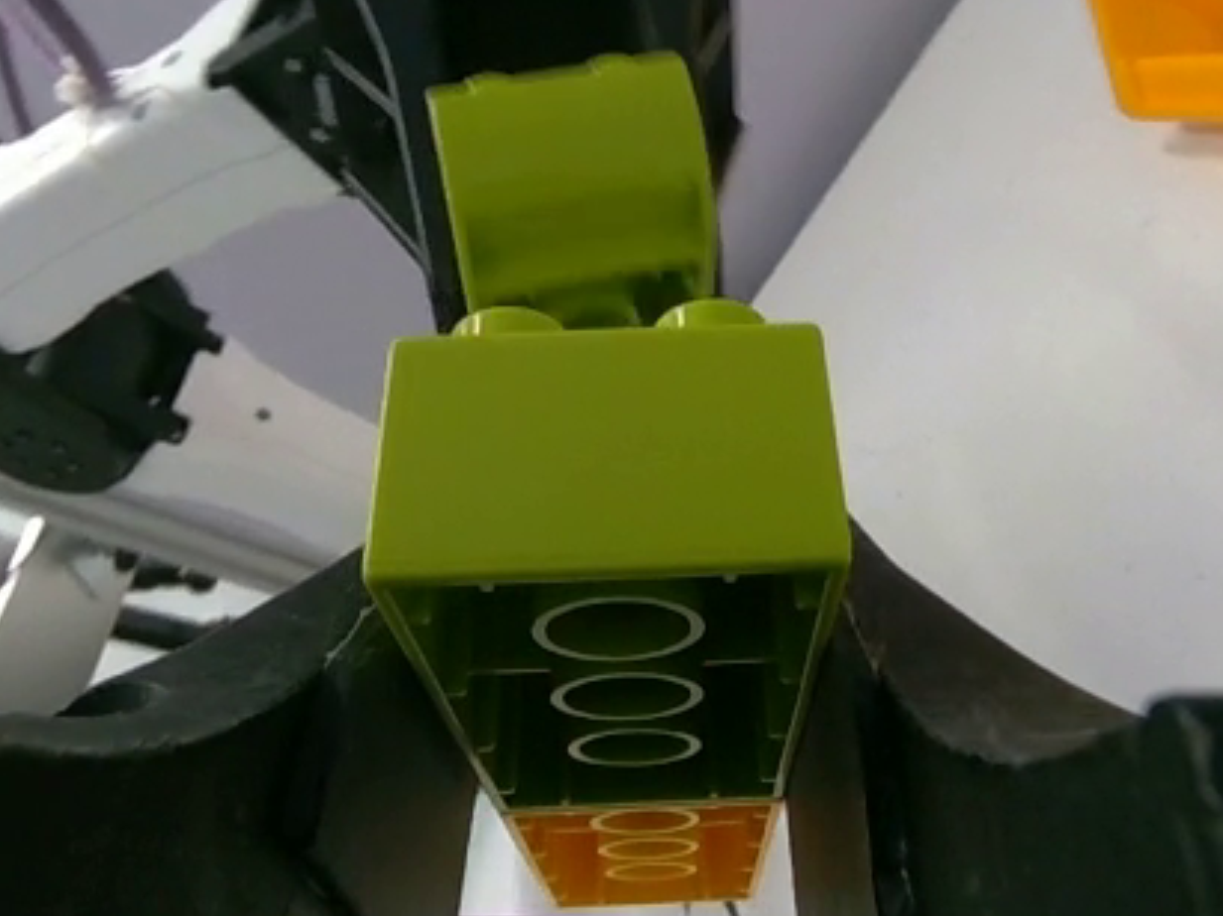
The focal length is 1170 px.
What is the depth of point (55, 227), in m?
0.394
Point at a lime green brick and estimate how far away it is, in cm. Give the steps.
Position in the image: (608, 536)
Edges: (366, 567), (845, 545)
Span in the image = sqrt((845 - 366)^2 + (567 - 545)^2) = 480 px
Actual span: about 3.3 cm
Depth = focal length * actual span / span in the image = 1170 * 3.3 / 480 = 8.0 cm
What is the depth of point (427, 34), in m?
0.176
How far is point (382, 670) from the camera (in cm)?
8.3
